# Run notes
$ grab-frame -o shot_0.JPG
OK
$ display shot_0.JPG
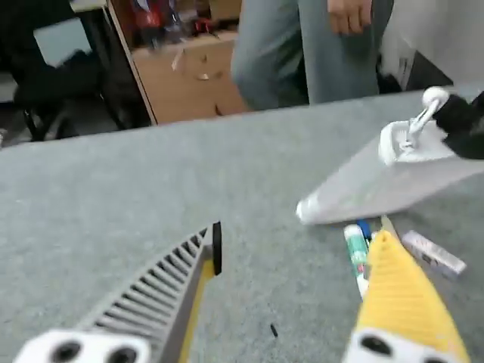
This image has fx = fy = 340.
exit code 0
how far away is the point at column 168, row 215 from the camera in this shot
0.46 m

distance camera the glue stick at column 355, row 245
0.37 m

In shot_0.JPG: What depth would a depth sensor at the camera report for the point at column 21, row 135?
1.99 m

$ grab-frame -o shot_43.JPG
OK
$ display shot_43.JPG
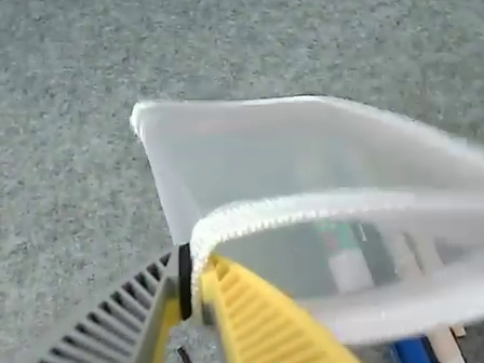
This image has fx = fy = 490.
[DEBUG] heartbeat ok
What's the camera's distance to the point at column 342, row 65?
0.34 m

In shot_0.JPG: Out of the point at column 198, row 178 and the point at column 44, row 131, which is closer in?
the point at column 198, row 178

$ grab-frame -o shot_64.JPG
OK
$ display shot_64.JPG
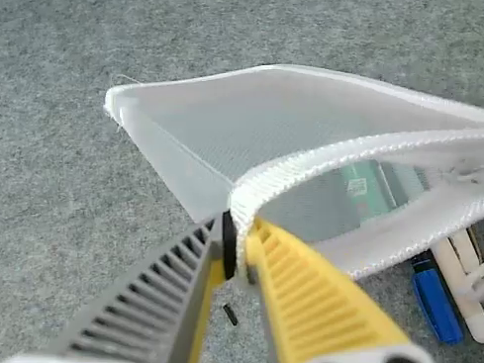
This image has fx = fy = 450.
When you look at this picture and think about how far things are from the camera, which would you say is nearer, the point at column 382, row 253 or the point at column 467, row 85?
the point at column 382, row 253

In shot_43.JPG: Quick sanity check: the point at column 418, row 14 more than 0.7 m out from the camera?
no

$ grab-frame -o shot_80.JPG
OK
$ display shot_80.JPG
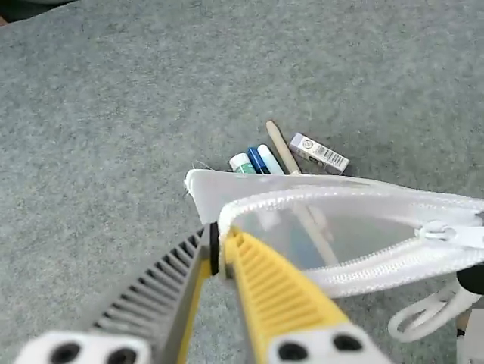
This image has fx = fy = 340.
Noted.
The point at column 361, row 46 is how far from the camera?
0.41 m

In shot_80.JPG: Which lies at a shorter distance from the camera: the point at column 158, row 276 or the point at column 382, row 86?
the point at column 158, row 276

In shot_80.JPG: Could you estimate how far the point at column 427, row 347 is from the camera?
0.29 m

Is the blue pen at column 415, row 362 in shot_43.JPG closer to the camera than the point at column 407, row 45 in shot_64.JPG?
yes

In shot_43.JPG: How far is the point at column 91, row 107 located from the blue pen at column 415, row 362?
0.24 m

